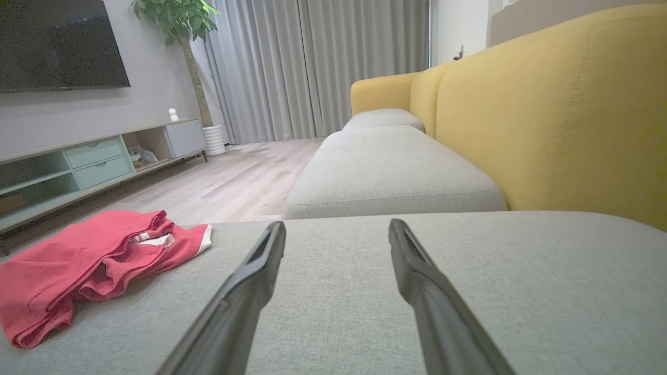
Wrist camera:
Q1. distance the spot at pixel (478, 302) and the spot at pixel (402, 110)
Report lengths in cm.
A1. 243.1

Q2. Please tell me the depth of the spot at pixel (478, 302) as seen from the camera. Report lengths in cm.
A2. 23.5

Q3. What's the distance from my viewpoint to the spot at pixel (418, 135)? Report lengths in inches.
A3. 45.9

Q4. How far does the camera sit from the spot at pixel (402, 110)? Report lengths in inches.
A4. 94.1

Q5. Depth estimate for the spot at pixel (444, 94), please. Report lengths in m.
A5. 1.286

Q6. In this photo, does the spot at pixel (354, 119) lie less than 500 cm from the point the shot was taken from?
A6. yes

